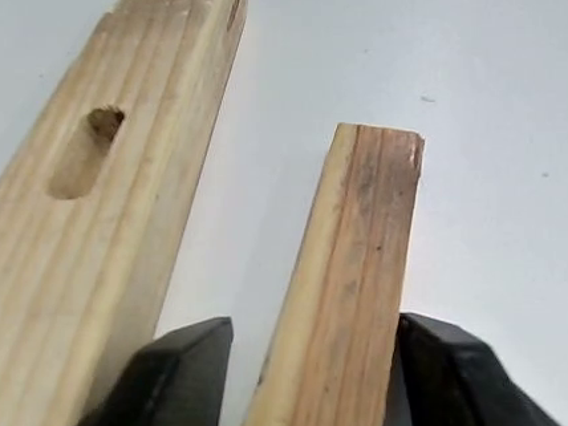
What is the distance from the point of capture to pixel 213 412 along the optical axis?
87mm

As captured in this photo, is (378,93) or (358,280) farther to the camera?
(378,93)

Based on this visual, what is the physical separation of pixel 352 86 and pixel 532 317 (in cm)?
9.8

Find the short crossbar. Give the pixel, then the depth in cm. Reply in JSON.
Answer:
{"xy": [333, 328], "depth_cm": 8.1}

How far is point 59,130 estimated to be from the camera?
11.9cm

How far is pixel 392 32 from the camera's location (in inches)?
6.48

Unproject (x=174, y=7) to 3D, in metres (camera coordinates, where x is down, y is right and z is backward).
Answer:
(-0.064, -0.034, -0.145)

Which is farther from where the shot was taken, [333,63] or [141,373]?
[333,63]

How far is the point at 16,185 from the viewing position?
0.110m

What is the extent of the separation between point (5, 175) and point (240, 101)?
7.4 cm

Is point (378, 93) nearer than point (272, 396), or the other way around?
point (272, 396)

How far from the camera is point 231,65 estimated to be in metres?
0.162

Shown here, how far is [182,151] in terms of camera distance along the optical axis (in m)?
0.118

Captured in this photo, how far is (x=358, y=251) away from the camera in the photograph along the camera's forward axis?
0.092m

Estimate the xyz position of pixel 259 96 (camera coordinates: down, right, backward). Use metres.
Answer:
(-0.040, -0.008, -0.153)

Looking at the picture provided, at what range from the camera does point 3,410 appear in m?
0.078

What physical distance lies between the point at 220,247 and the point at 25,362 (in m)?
0.054

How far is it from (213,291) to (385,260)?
5.1 cm
